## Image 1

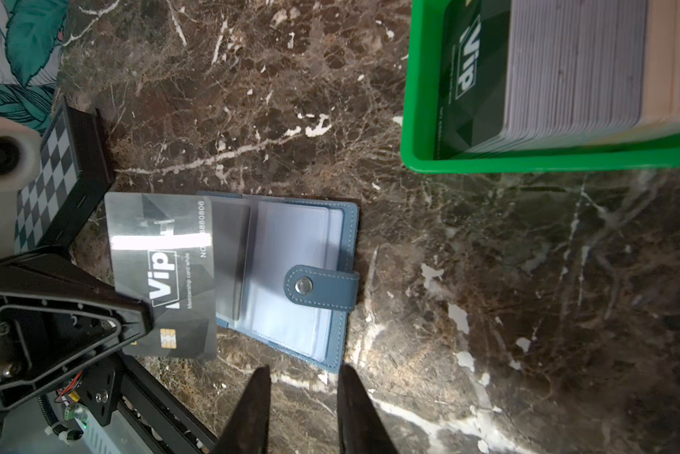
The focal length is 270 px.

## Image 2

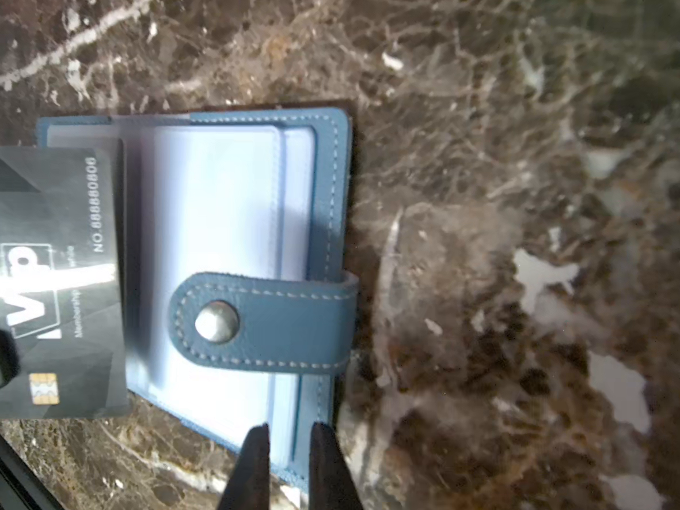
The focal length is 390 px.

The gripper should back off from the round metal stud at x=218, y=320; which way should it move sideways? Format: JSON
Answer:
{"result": "right"}
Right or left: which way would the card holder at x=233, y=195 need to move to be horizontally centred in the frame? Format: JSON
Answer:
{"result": "right"}
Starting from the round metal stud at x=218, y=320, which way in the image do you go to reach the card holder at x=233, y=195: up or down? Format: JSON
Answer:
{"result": "up"}
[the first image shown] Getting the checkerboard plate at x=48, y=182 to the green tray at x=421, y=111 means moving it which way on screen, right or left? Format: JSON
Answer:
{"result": "right"}
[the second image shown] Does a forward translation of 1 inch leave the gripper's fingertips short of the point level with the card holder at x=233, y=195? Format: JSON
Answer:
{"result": true}
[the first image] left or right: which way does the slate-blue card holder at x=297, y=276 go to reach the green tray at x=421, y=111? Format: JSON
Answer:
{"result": "right"}
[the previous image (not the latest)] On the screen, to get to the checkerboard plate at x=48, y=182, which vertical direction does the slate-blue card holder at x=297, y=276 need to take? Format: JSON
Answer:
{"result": "up"}
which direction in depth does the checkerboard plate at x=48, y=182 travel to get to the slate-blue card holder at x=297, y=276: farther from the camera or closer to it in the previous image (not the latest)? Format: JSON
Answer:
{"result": "closer"}
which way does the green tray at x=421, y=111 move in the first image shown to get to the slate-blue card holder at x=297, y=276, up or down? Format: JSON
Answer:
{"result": "down"}
